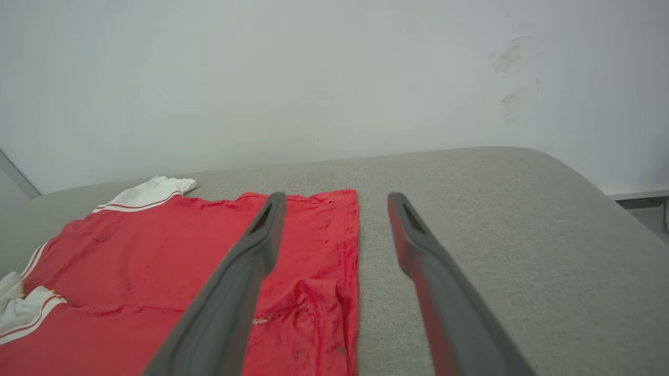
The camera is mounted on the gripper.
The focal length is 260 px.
Depth to the pale wall at [313, 79], please. (in inches) Just the number.
21.9
Depth to the garment at [157, 271], please. (in inches) Just the number.
11.1
Depth to the spot at [135, 253], please. (in inches) Just the number.
12.3
Depth to the spot at [437, 209], please. (in inches) Just the number.
12.2
Depth to the spot at [454, 281], please. (in inches) Just the number.
2.6
Depth to the spot at [68, 261], please. (in inches) Just the number.
12.3
how much deeper in the frame is the spot at [182, 74] than the spot at [69, 355]
(in inches) Just the number.
13.8
